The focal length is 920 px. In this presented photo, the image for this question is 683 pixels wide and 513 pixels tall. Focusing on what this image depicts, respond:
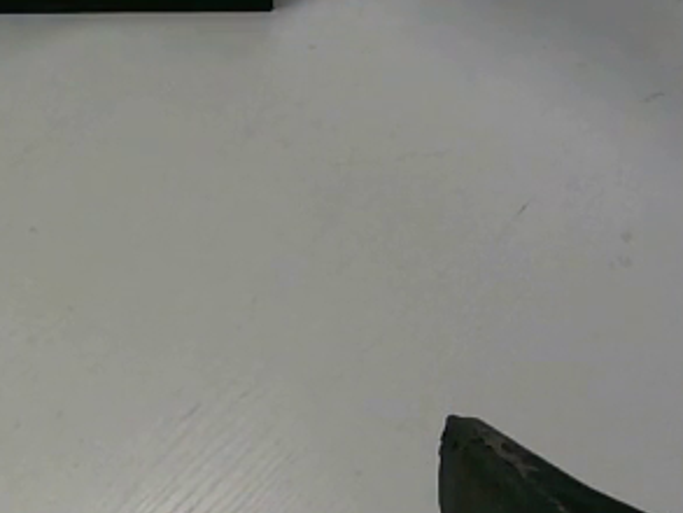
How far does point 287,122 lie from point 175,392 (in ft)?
0.584

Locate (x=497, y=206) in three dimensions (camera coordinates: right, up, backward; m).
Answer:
(0.079, 0.025, -0.491)

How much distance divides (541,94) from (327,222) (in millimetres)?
153

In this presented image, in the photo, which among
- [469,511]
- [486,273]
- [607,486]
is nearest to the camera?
[469,511]

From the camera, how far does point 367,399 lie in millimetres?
415

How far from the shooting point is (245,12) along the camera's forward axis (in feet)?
1.857

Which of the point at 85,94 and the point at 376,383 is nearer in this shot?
the point at 376,383

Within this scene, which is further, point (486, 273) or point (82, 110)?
point (82, 110)

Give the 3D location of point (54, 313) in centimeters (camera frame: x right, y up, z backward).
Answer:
(-13.9, -2.7, -43.0)

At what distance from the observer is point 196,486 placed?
0.385 metres

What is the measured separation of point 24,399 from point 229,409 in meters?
0.095

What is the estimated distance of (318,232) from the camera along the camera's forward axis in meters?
0.471

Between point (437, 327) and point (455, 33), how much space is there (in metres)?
0.208

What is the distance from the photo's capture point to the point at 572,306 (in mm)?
456

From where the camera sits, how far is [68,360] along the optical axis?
1.363 ft

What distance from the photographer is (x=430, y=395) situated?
0.420 metres

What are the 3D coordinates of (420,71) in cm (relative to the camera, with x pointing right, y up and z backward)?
(4.4, 10.5, -54.6)

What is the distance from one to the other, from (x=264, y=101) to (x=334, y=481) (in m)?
0.230

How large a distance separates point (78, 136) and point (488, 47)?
0.244m

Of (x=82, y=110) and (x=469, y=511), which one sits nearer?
(x=469, y=511)

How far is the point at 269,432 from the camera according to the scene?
1.319ft

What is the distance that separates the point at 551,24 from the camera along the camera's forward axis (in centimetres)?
57.7

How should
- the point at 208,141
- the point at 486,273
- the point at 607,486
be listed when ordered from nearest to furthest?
1. the point at 607,486
2. the point at 486,273
3. the point at 208,141
